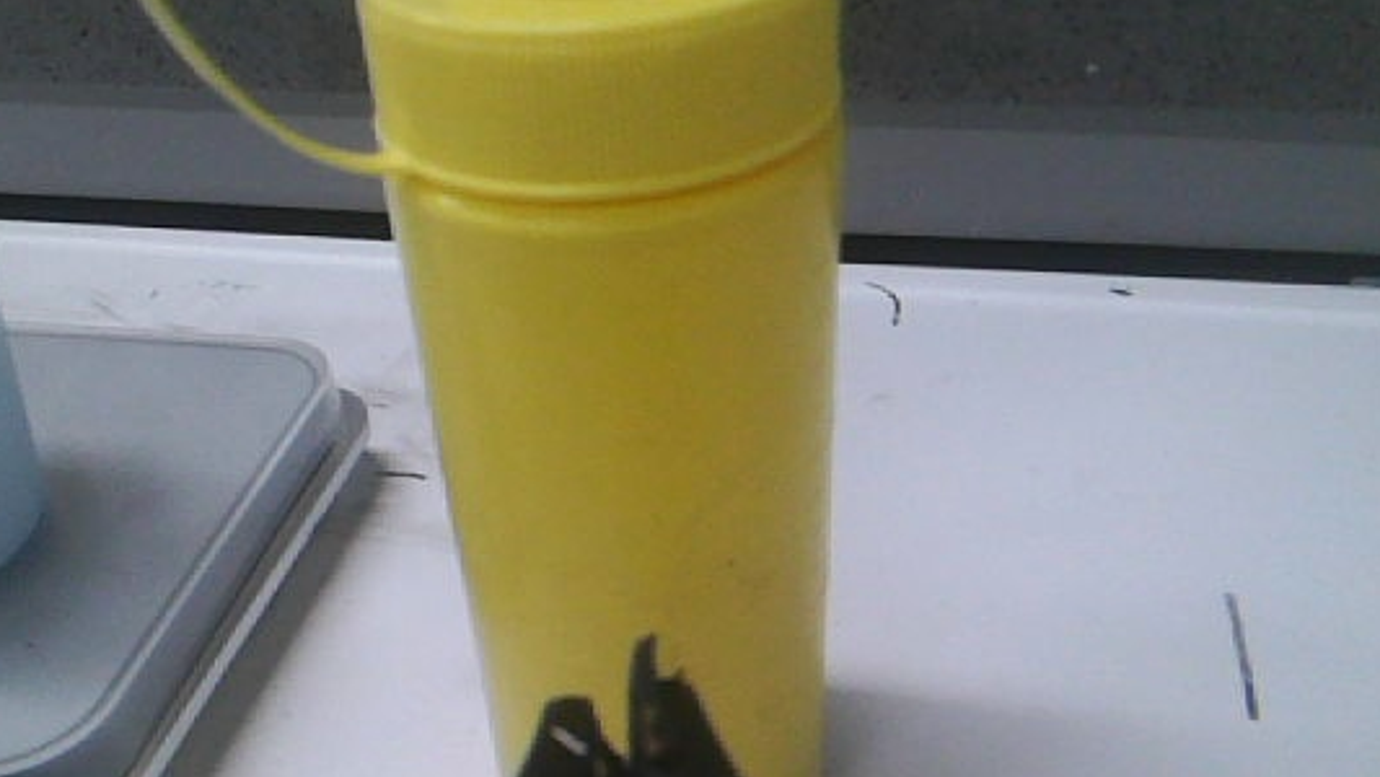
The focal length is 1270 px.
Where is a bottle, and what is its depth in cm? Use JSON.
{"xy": [599, 42], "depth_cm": 14.1}
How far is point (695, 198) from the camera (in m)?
0.151
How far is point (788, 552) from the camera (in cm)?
19.0
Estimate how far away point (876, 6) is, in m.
0.370
